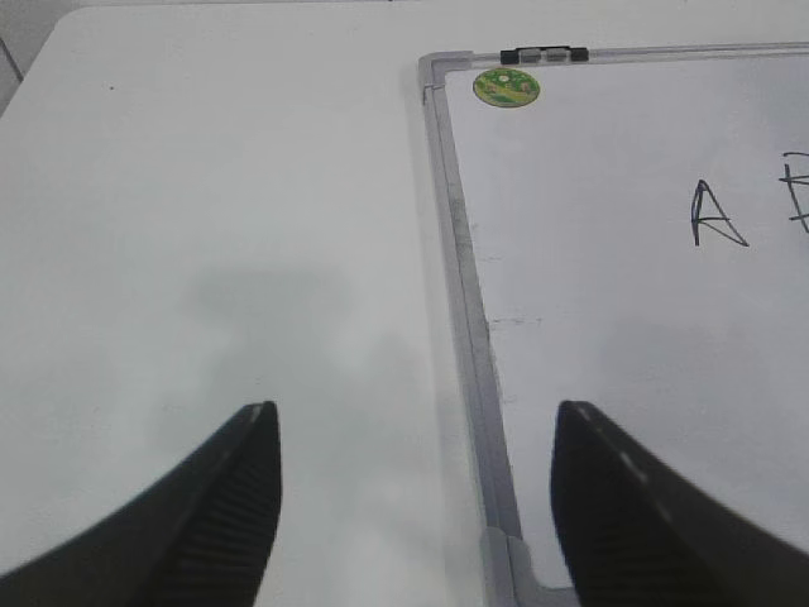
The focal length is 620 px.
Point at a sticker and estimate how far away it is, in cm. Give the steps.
Location: (501, 87)
Endpoints: (474, 87), (539, 87)
Apparent size = 539 − 474 = 65 px
True size ≈ 5.2 cm
Depth = focal length × true size / apparent size = 620 × 5.2 / 65 = 49.6 cm
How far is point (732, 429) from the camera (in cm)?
32.4
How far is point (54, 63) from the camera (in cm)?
53.7
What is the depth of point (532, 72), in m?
0.52
